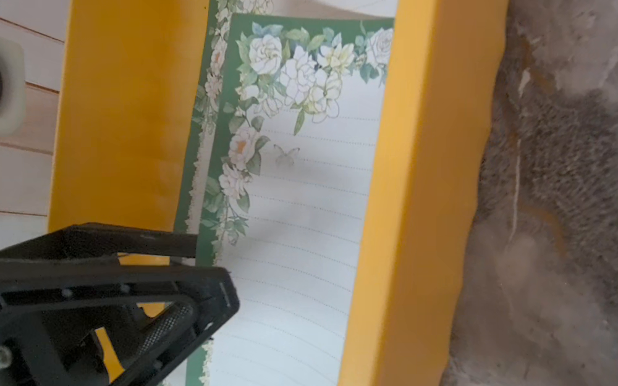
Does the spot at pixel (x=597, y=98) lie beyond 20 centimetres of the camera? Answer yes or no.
no

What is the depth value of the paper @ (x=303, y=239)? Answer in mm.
around 179 millimetres

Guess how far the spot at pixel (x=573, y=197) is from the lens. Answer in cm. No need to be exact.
around 11 centimetres

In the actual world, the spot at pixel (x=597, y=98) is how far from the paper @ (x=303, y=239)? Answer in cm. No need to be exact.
around 11 centimetres

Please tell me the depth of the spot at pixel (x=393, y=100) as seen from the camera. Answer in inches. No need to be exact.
around 3 inches

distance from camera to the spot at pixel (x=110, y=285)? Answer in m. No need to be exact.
around 0.15 metres

